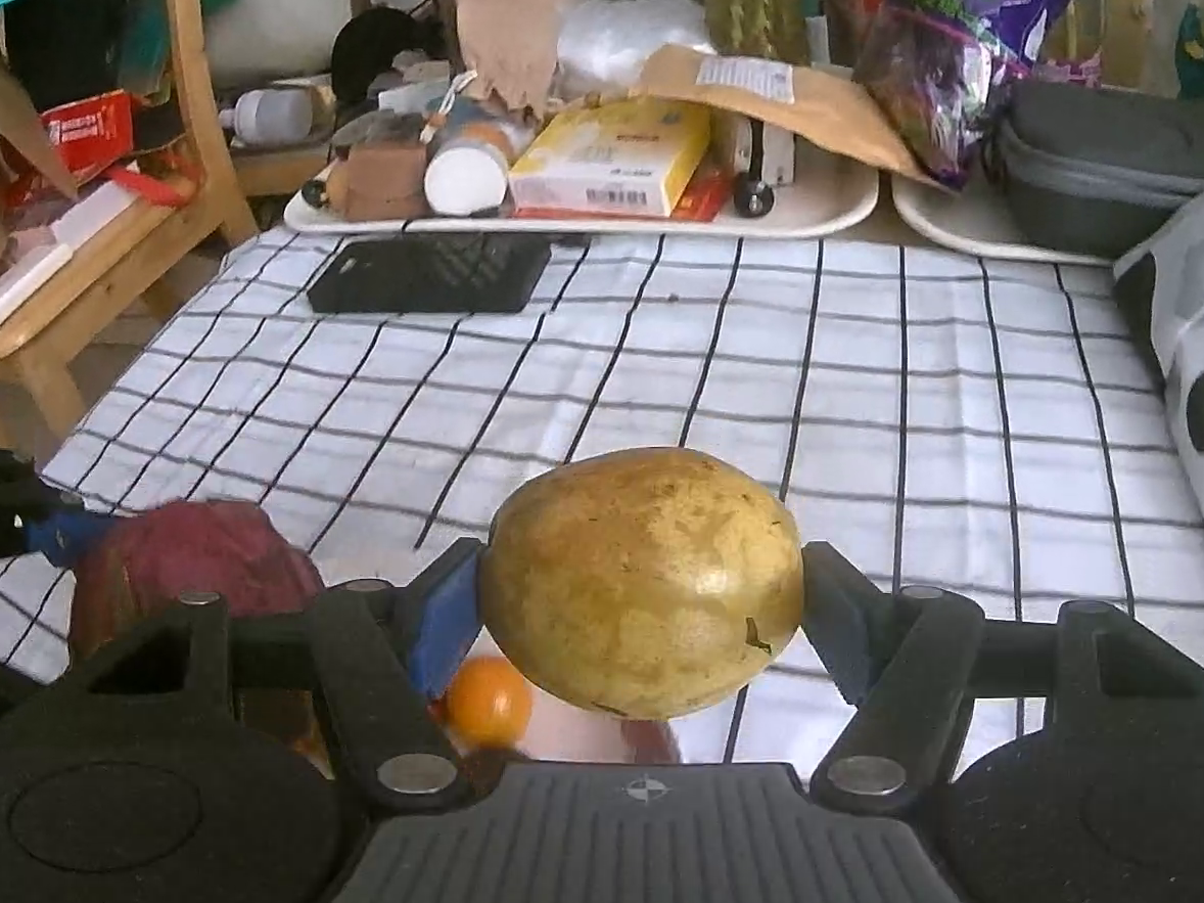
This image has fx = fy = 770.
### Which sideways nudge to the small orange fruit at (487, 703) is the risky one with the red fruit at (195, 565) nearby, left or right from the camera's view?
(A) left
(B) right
(A) left

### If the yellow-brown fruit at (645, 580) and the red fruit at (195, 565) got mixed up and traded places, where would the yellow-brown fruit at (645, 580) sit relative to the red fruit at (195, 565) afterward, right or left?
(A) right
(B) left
(B) left

